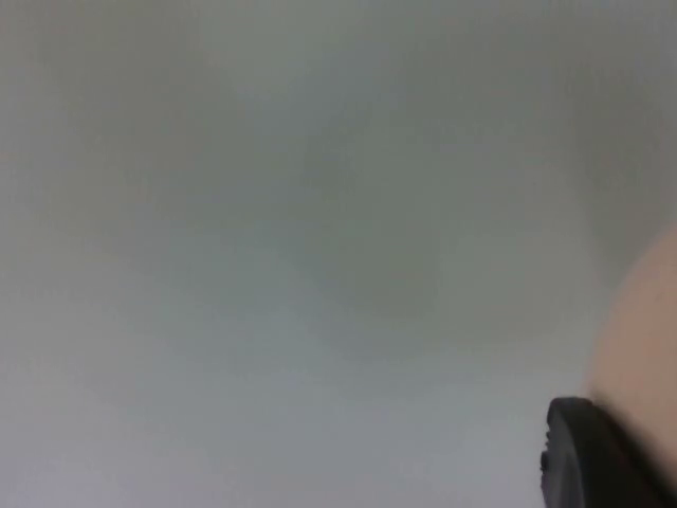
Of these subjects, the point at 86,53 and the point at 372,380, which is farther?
the point at 372,380

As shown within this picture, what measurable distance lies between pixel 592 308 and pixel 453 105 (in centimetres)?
9.1

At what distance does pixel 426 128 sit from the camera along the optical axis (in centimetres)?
22.5

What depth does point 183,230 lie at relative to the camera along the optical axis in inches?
8.77

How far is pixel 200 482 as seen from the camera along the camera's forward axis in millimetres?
238

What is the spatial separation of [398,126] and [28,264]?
13.4 cm

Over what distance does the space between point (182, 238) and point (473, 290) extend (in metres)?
0.105

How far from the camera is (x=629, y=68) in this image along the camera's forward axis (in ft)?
0.750

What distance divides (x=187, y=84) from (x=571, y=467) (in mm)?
169

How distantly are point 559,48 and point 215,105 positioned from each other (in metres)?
0.119

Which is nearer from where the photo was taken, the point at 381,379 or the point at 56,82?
the point at 56,82

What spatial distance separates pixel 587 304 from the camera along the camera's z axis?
240mm

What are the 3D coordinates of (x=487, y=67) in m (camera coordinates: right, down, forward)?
(0.050, -0.068, 0.224)

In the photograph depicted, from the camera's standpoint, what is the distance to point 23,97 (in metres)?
0.211

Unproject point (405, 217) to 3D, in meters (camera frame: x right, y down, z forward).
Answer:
(0.022, -0.017, 0.229)

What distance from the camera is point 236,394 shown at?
234 millimetres

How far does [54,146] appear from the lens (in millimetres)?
214

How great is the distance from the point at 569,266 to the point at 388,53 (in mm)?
100

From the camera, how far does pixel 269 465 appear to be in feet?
0.785

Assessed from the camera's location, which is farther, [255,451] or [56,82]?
[255,451]

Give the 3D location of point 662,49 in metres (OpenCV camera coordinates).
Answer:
(0.112, -0.076, 0.229)
